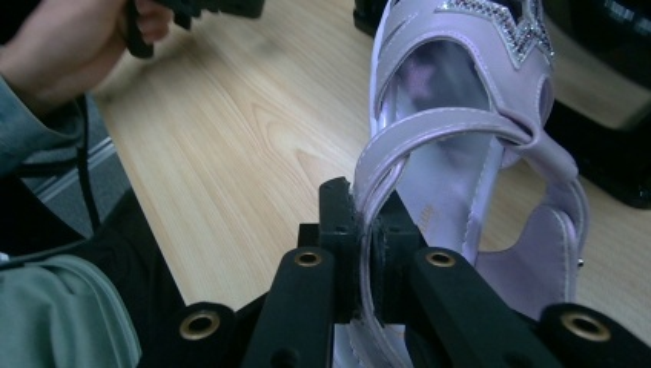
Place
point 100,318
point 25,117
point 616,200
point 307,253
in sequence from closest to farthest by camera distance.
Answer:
point 307,253 < point 616,200 < point 100,318 < point 25,117

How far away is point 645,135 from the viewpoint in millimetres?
187

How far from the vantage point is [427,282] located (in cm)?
6.3

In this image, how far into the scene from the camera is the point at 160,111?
32.1cm

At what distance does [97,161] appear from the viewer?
1.226 m

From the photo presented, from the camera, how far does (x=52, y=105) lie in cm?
30.1

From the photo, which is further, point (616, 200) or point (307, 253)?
point (616, 200)

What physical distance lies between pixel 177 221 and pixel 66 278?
110 millimetres

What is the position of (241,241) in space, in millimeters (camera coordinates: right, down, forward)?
(-59, 41, 236)

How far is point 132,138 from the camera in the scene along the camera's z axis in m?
0.312

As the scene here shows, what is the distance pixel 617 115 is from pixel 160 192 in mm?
333

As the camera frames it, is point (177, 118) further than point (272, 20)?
No

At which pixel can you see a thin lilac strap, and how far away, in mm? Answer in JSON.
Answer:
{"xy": [375, 190], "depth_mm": 90}

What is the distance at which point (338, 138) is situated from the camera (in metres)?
0.258

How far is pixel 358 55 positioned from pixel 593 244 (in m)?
0.219

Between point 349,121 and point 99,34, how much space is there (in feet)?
0.719

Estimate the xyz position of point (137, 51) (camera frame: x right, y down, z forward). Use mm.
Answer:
(-179, -126, 316)

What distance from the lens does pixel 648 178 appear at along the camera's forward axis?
7.03 inches
